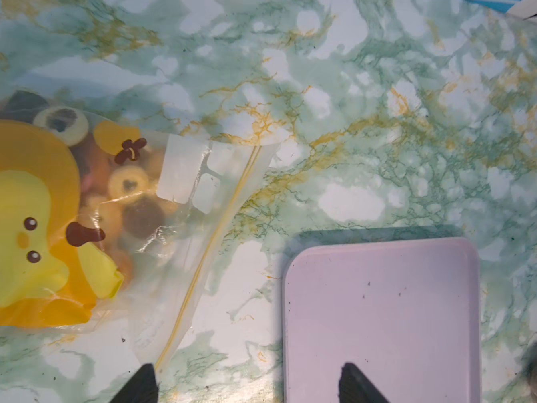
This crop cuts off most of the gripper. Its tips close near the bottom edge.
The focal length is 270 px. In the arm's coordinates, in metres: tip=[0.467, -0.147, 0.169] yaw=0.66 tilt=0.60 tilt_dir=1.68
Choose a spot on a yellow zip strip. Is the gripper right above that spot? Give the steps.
Yellow zip strip: at (197, 274)
Where the gripper would land: (184, 291)
Gap right in the picture ~ 0.011 m
Gap up in the picture ~ 0.014 m
Picture right, in the arm's axes = (cos(yaw), sin(yaw)) = (cos(0.66), sin(0.66)) = (0.790, 0.613)
Picture up, in the arm's axes = (-sin(yaw), cos(yaw)) = (-0.613, 0.790)
Move = gap right * picture right + gap up * picture up = 0.011 * (0.790, 0.613) + 0.014 * (-0.613, 0.790) = (0.000, 0.018) m
New position = tip + move = (0.467, -0.147) + (0.000, 0.018) = (0.467, -0.129) m
Distance to move = sqrt(0.000**2 + 0.018**2) = 0.018 m
Lined up (within 0.02 m)? 0.018 < 0.02, so yes
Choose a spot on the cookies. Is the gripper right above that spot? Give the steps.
Cookies: at (133, 182)
Where the gripper would land: (184, 291)
Gap right in the picture ~ -0.042 m
Gap up in the picture ~ 0.083 m
Picture right, in the arm's axes = (cos(yaw), sin(yaw)) = (cos(0.66), sin(0.66)) = (0.790, 0.613)
Picture up, in the arm's axes = (-sin(yaw), cos(yaw)) = (-0.613, 0.790)
Move = gap right * picture right + gap up * picture up = -0.042 * (0.790, 0.613) + 0.083 * (-0.613, 0.790) = (-0.084, 0.040) m
New position = tip + move = (0.467, -0.147) + (-0.084, 0.040) = (0.383, -0.107) m
Distance to move = sqrt((-0.084)**2 + 0.040**2) = 0.093 m
Lined up (within 0.02 m)? 0.093 >= 0.02, so no
